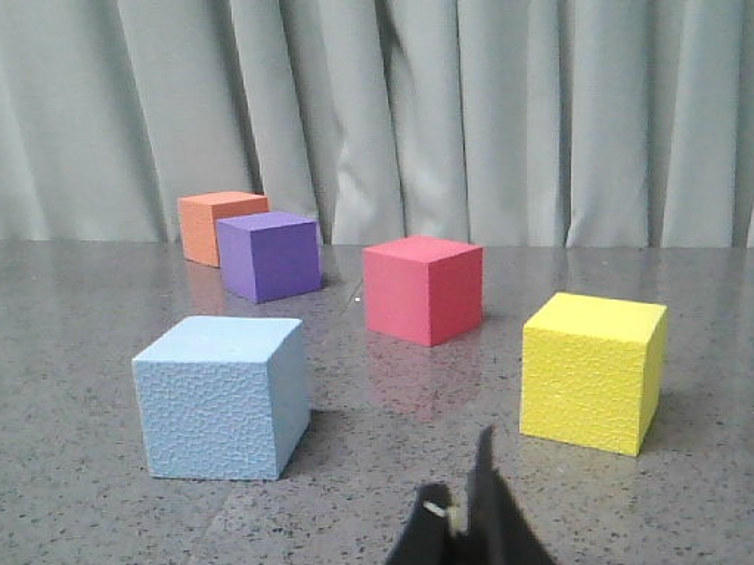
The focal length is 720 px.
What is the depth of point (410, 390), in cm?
42.7
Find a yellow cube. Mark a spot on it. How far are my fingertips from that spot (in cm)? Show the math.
Where the fingertips would meet: at (470, 536), depth ≈ 11.7 cm
Yellow cube: at (592, 372), depth ≈ 34.7 cm
Forward = object depth - fingertip depth = 34.7 - 11.7 = 23.0 cm
Right of the fingertips ≈ 6.4 cm
Down from the fingertips ≈ -1.5 cm
Straight-line distance = √(forward² + right² + down²) = √(23.0² + 6.4² + (-1.5)²) = 23.9 cm
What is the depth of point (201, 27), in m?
0.718
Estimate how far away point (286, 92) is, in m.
0.739
